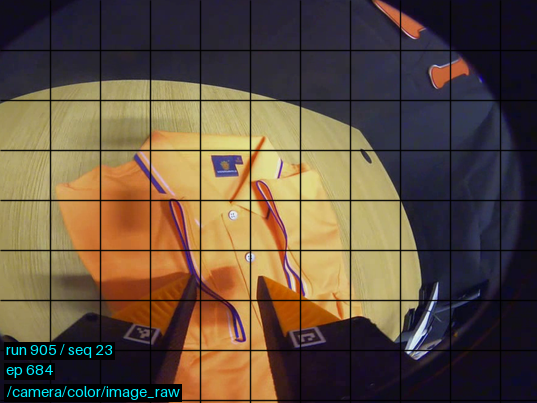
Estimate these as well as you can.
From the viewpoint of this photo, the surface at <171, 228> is 0.14 m away.
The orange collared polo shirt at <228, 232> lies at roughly 0.17 m from the camera.
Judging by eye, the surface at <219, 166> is 0.21 m from the camera.
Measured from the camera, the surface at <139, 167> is 0.15 m away.
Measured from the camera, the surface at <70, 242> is 0.09 m away.
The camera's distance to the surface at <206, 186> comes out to 0.18 m.
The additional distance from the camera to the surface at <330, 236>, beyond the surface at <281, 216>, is 0.04 m.
